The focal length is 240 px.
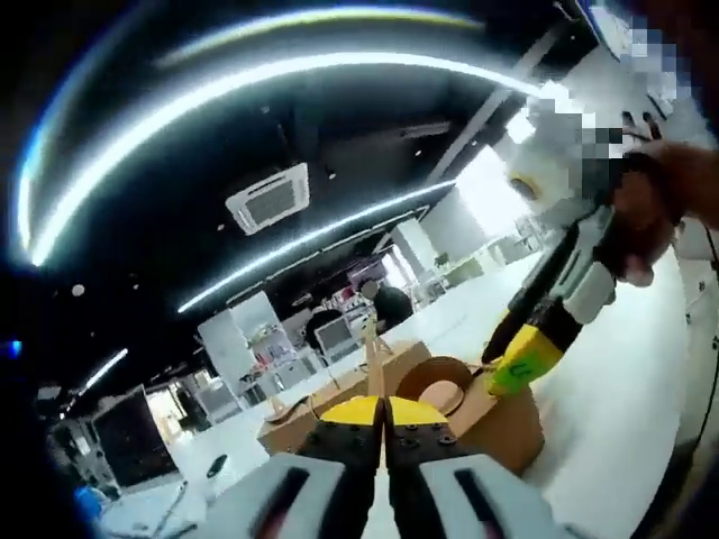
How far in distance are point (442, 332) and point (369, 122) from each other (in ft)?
8.562

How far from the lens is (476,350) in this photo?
15.22 inches

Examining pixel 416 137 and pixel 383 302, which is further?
pixel 416 137

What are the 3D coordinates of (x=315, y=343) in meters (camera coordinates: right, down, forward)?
(-0.732, 0.631, 2.674)

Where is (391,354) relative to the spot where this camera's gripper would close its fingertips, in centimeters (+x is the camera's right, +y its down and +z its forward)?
(2.4, 5.0, 23.4)

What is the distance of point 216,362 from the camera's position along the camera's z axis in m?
4.148

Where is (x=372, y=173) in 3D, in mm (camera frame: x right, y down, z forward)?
(-77, -1784, 3345)

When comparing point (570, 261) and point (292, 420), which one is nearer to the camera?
point (570, 261)

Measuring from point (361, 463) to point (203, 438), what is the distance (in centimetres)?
110.4

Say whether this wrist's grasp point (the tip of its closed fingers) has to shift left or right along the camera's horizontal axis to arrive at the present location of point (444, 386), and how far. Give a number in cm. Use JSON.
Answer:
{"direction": "right", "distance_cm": 5.2}

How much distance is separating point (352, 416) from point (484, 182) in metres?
5.193

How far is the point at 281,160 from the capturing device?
80.25 inches

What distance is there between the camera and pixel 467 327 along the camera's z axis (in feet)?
1.772

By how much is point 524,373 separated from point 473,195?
533.2cm

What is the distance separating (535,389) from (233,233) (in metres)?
3.201

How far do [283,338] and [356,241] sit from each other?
3.018m

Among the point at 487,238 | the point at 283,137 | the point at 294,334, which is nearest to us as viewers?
the point at 283,137

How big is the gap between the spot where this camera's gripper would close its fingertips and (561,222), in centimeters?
17.2

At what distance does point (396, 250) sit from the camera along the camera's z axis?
566.4 cm

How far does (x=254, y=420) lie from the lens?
0.676m

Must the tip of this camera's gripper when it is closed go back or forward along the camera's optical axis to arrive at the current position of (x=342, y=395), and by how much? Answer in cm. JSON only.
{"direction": "forward", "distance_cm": 18.0}

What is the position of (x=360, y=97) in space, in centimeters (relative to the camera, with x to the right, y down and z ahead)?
(-17.4, -192.2, 178.8)

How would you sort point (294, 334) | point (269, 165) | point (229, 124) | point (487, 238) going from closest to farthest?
point (229, 124) < point (269, 165) < point (487, 238) < point (294, 334)

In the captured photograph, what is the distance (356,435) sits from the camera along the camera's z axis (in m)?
0.075

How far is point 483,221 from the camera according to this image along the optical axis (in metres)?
4.664

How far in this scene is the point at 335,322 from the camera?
2.730 meters

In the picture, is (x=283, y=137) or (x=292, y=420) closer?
(x=292, y=420)
